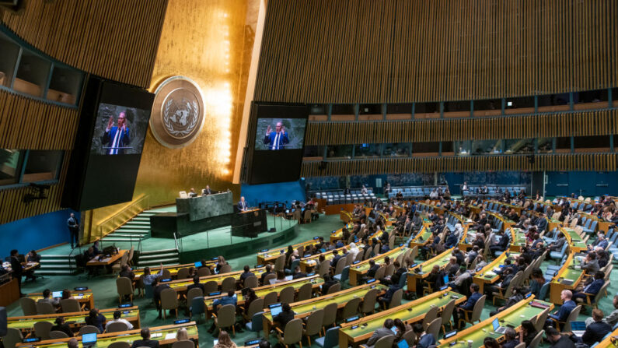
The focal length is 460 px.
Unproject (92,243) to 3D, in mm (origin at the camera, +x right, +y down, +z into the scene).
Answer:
(-7904, 2521, 16594)

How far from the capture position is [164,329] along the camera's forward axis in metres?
7.70

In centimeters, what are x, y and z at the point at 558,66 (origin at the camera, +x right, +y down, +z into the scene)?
(1272, -547, 2320)

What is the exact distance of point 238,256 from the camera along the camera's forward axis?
53.9 feet

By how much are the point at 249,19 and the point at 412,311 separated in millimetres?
17961

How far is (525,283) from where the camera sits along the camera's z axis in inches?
448

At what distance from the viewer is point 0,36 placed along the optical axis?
31.9ft

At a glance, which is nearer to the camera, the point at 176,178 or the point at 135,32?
the point at 135,32

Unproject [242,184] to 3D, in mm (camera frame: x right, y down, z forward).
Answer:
(-3396, 519, 23406)

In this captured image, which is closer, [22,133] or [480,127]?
[22,133]

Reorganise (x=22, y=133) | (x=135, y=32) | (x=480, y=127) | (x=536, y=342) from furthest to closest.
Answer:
(x=480, y=127), (x=135, y=32), (x=22, y=133), (x=536, y=342)

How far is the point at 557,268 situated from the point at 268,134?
13935 millimetres

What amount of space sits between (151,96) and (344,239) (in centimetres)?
849

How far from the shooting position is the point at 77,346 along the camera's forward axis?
6273 mm

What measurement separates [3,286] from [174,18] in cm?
1169

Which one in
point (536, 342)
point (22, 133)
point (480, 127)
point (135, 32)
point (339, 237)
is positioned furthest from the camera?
point (480, 127)

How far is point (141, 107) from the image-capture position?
1568 centimetres

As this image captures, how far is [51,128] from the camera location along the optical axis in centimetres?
1233

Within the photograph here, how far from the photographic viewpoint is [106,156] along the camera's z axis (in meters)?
14.6

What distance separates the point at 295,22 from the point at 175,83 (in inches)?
289

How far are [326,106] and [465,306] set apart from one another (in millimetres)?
19035

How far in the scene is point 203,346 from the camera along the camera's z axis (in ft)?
28.2
